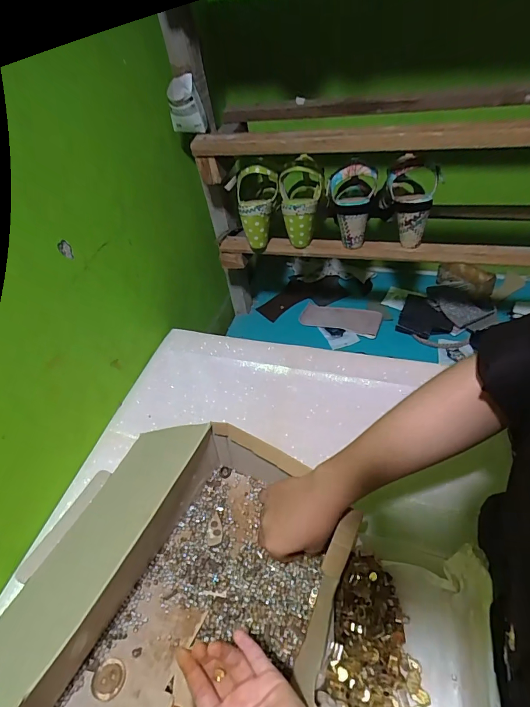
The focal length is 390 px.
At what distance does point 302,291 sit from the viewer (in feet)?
3.327

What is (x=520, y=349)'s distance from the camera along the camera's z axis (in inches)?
11.88

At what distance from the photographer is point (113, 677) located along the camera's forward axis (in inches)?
15.74

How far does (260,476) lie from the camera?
0.528m

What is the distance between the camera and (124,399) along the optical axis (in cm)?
66.3

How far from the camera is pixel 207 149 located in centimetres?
63.0

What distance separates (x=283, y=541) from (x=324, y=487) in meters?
0.070

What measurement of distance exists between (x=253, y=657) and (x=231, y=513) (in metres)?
0.181

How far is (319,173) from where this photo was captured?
25.97 inches

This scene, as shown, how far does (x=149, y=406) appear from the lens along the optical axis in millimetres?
653

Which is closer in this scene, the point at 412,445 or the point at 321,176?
the point at 412,445

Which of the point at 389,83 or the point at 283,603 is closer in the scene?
the point at 283,603

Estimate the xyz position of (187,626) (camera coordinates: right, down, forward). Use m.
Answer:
(-0.085, 0.301, 0.428)

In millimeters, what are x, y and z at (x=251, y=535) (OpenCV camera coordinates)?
(-16, 227, 485)

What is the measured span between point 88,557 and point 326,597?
35.4cm

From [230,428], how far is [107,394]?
0.841 feet

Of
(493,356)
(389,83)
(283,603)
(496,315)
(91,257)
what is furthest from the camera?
(496,315)

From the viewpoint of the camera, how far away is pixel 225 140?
2.040 ft

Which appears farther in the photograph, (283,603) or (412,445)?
(283,603)

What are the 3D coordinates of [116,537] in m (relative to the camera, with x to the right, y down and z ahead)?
(-0.217, 0.269, 0.571)

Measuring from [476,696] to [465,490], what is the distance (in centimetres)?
21.6

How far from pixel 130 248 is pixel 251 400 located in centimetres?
30.8

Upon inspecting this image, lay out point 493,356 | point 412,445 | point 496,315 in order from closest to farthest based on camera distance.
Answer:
point 493,356 → point 412,445 → point 496,315
